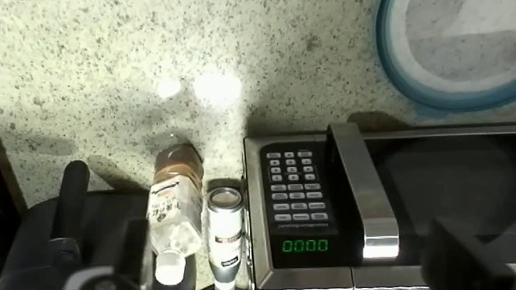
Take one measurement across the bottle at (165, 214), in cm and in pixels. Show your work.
Physical size ≈ 6.4 cm
Edge pixels: (147, 214), (200, 214)
Apparent size = 200 − 147 = 53 px
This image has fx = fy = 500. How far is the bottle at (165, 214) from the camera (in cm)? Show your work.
Depth = focal length × physical size / apparent size = 500 × 6.4 / 53 = 60.4 cm
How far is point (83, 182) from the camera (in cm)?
66.9
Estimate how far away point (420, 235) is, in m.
0.502
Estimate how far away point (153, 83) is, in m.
0.645
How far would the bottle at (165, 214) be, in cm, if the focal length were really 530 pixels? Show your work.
Depth = focal length × physical size / apparent size = 530 × 6.4 / 53 = 64.0 cm
